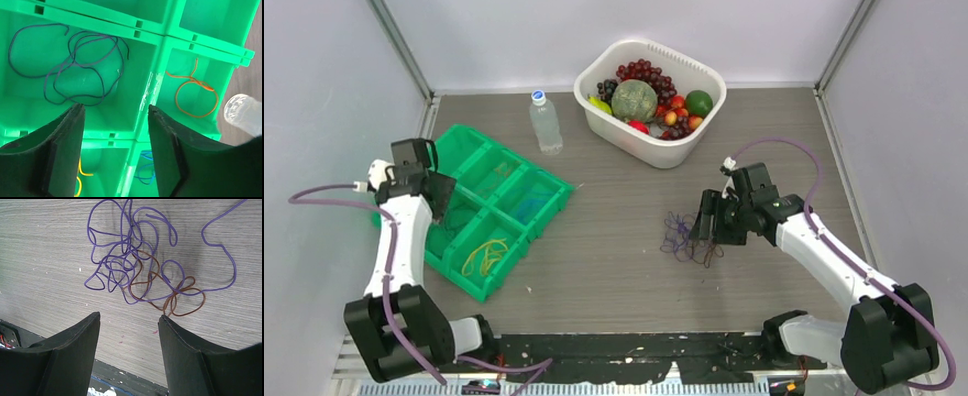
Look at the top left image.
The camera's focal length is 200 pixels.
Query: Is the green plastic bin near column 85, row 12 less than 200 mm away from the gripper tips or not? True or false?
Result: true
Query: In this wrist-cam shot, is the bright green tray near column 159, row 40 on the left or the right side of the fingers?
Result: right
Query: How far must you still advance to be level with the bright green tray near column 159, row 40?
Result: 8.0 cm
